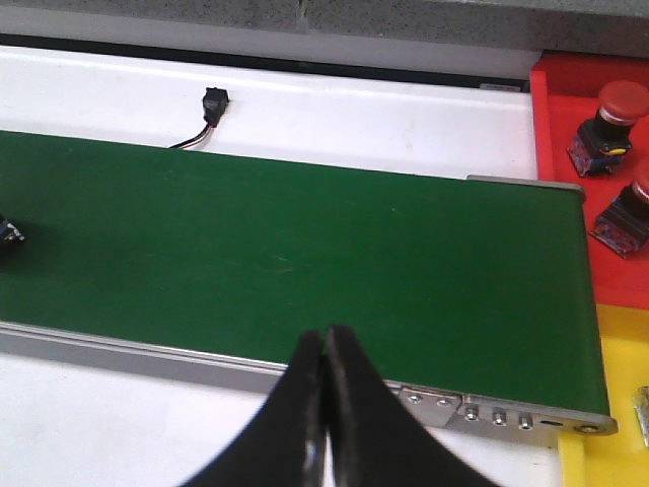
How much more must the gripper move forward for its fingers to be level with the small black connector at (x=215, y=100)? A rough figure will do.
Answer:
Approx. 16 inches.
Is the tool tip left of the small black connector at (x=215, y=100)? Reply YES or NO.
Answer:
NO.
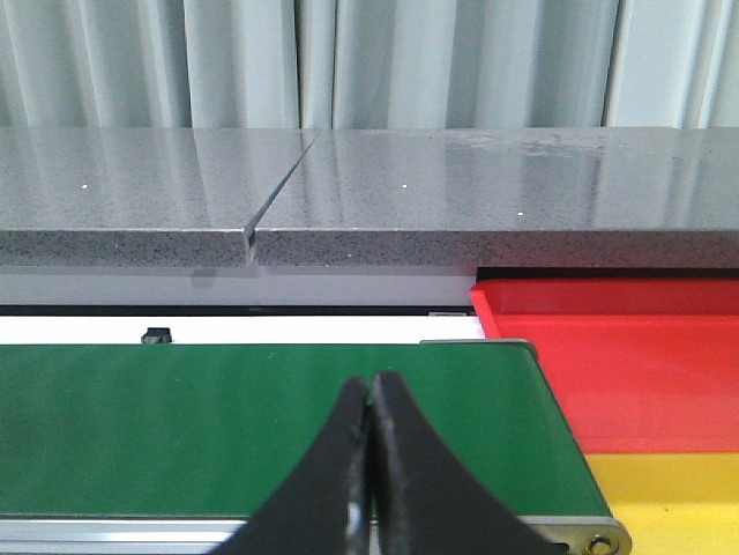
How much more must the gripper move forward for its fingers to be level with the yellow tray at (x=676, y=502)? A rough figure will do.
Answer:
Approx. 7 inches.
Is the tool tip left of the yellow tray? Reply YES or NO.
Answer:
YES.
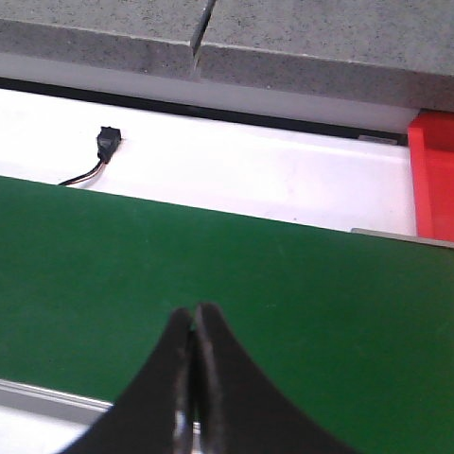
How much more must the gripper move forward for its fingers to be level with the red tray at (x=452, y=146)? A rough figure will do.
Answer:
Approx. 14 inches.
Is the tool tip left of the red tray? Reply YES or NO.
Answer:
YES.
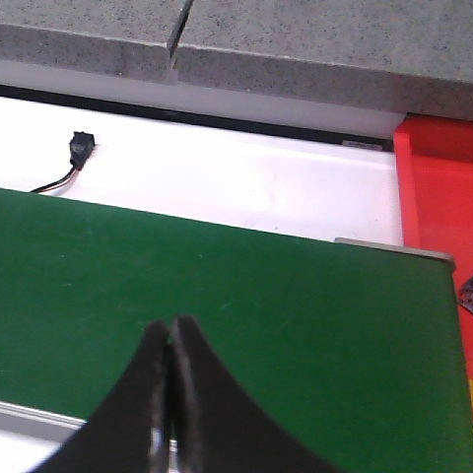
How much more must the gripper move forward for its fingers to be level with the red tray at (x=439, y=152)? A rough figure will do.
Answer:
Approx. 14 inches.
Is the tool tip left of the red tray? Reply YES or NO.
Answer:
YES.
